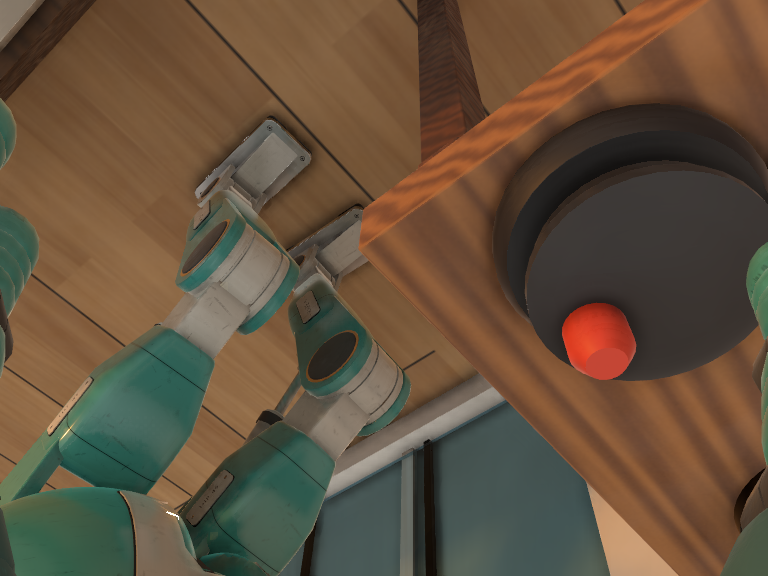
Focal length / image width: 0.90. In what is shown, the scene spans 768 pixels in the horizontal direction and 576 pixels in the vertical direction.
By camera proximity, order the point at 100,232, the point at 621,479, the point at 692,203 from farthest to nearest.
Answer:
the point at 100,232
the point at 621,479
the point at 692,203

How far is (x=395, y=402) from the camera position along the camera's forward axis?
853 millimetres

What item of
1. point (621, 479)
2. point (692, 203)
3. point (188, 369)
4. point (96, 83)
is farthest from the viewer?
point (96, 83)

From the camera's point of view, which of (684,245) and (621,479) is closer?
(684,245)

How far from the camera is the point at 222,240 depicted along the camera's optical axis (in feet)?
2.417

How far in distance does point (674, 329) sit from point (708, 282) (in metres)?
0.024

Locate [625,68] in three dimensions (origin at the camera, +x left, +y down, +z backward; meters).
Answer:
(-0.094, -0.085, -0.272)

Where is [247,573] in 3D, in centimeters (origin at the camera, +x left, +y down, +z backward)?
(12.9, 26.9, -65.9)

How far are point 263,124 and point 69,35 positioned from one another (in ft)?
1.037

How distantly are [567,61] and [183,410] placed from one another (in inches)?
21.67

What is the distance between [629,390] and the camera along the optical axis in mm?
364

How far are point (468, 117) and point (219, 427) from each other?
1.172 metres

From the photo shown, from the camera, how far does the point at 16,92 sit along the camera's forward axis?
1113mm

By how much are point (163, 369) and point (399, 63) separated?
23.94 inches

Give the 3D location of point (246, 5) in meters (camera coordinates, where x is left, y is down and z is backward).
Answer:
(0.202, -0.415, -1.027)

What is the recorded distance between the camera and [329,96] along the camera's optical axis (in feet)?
3.608

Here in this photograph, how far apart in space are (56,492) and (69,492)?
1.2 cm

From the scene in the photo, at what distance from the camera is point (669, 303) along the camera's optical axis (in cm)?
27.7

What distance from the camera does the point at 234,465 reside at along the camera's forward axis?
801mm

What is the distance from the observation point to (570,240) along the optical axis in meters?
0.264

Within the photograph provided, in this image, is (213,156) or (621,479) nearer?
(621,479)

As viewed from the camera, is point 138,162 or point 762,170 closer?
point 762,170

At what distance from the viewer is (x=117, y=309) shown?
134.9 cm
